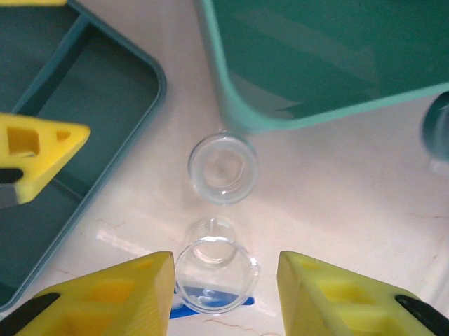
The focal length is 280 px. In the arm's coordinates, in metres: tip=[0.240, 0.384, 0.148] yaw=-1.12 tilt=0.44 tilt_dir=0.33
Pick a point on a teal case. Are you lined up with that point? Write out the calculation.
Teal case: pixel (69, 69)
Spot straight below the gripper: (217, 205)
Gap right in the picture ≈ -0.113 m
Gap up in the picture ≈ 0.106 m
Picture right, in the arm's axes = (cos(yaw), sin(yaw)) = (cos(-1.12), sin(-1.12)) = (0.436, -0.900)
Picture up, in the arm's axes = (-sin(yaw), cos(yaw)) = (0.900, 0.436)
Move = gap right × picture right + gap up × picture up = -0.113 × (0.436, -0.900) + 0.106 × (0.900, 0.436) = (0.046, 0.148) m
New position = tip + move = (0.240, 0.384) + (0.046, 0.148) = (0.286, 0.532) m
Length of the move = √(0.046² + 0.148²) = 0.155 m
Lined up (within 0.02 m)? 0.155 ≥ 0.02, so no
